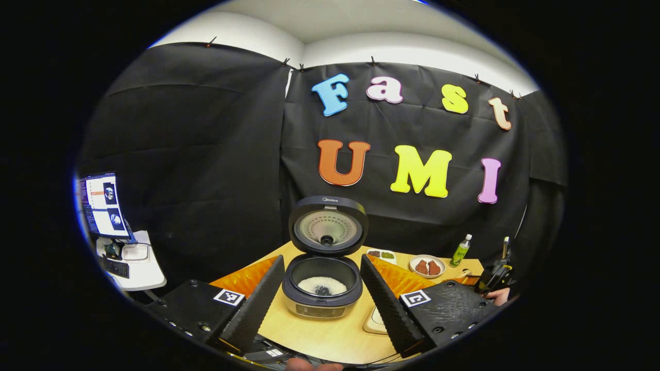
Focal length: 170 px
Work out how much farther point <445, 243> lies from the camera than the rice cooker at <320, 298> does.
A. 212.3 cm B. 125.9 cm C. 74.6 cm D. 44.3 cm

D. 44.3 cm

how far away is point <330, 189> from the camera in this shot
A. 146.4 cm B. 97.6 cm

B. 97.6 cm

I'd like the distance from the camera to point <431, 137>.
A. 73.3 cm B. 128.8 cm

A. 73.3 cm

Seen from the camera, which is farther off, point <196, 245> or point <263, 149>?
A. point <196, 245> B. point <263, 149>

B. point <263, 149>

Let me know the depth of point <258, 164>.
A. 57.7 cm B. 91.1 cm

B. 91.1 cm

At what distance from the camera does point <250, 250> appear?
A. 60.2 cm B. 39.5 cm C. 26.0 cm D. 91.7 cm

D. 91.7 cm

what's the real distance the rice cooker at <320, 298> to point <258, 164>
A. 184.7 cm B. 86.0 cm

B. 86.0 cm

